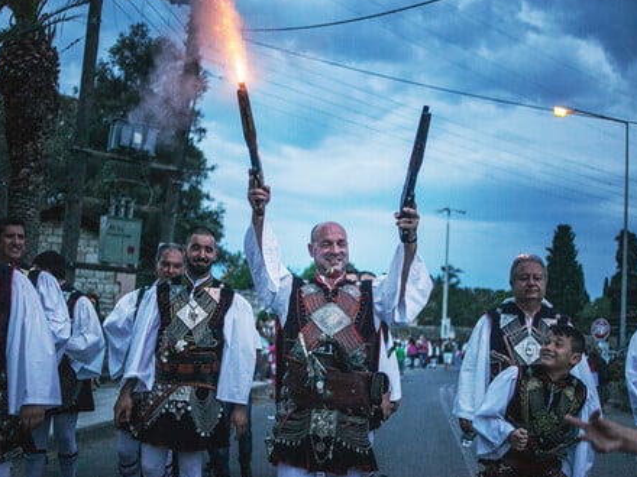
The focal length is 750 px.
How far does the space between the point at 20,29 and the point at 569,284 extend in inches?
2495

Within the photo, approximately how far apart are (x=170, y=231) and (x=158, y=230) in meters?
17.7

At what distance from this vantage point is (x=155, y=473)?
5.37 metres

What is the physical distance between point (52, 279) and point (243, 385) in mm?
1704

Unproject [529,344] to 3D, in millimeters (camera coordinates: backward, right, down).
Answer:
(-5090, 1431, 723)

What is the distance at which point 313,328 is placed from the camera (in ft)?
15.5

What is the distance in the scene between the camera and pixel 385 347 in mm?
5287

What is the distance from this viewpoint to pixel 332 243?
16.2 ft

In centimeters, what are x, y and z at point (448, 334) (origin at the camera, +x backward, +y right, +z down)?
(-6526, 1127, 838)

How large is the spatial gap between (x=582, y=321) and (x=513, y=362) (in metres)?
58.2

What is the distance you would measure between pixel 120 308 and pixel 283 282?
2235mm

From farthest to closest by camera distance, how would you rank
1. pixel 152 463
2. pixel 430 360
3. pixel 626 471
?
pixel 430 360 > pixel 626 471 > pixel 152 463

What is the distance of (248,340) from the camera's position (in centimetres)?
568

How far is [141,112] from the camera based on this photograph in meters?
18.5

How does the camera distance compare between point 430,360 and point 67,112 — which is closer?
point 67,112

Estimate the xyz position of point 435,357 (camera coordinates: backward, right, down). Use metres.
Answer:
(-59.38, 9.23, 9.46)

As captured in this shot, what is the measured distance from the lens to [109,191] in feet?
105

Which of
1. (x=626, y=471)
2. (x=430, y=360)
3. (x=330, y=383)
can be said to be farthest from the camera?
(x=430, y=360)

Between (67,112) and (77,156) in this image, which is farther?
(67,112)

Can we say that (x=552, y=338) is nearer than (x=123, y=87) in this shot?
Yes

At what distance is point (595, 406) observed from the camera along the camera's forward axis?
15.3 ft

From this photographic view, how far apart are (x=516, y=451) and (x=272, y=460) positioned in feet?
4.95

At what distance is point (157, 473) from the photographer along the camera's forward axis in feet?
17.7
